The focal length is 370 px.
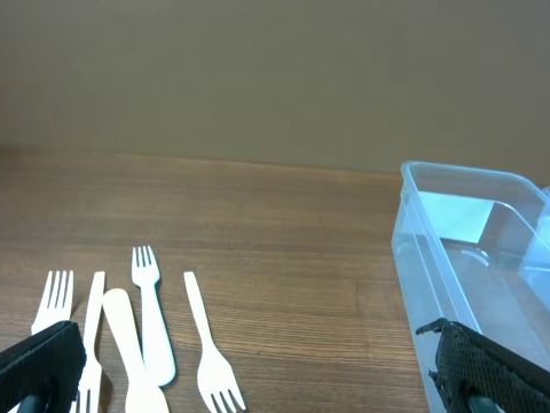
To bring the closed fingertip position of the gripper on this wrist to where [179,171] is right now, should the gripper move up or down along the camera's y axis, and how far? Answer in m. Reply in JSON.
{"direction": "up", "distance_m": 0.088}

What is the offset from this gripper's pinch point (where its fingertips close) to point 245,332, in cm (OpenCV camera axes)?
(-2.1, 7.2, 21.8)

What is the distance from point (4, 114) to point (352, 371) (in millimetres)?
650

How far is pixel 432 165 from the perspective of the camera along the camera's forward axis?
1.338ft

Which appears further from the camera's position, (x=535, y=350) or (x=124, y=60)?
(x=124, y=60)

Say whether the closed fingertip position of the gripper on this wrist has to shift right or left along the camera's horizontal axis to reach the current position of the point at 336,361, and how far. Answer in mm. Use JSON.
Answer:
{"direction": "right", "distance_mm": 53}

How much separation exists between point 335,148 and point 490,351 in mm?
549

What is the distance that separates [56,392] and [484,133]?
2.135ft

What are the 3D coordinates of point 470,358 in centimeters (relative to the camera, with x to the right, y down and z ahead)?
(4.2, 3.3, 8.2)

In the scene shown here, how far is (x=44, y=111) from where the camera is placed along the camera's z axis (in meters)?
0.59

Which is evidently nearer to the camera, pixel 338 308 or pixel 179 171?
pixel 338 308

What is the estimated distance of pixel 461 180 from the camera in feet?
1.35

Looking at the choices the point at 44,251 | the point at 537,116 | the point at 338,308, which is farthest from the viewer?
the point at 537,116

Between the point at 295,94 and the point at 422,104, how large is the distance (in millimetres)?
193

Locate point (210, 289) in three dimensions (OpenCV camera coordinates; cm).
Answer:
(-6.2, 7.9, 35.3)

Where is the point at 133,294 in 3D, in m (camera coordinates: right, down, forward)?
(-0.131, 0.081, 0.338)

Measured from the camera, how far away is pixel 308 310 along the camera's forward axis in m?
0.34

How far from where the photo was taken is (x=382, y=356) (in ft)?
1.00

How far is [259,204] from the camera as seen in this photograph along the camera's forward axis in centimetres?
50.3

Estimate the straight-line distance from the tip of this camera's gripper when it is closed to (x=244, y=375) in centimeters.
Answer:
20.5

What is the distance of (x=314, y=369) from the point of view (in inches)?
11.28

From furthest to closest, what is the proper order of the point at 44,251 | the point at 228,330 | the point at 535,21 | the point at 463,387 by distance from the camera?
the point at 535,21 → the point at 44,251 → the point at 228,330 → the point at 463,387

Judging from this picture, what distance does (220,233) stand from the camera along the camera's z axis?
1.428 ft

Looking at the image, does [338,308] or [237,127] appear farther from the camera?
[237,127]

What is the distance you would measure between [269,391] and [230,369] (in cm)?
3.3

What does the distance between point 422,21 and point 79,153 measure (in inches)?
21.98

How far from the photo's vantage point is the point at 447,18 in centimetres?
50.9
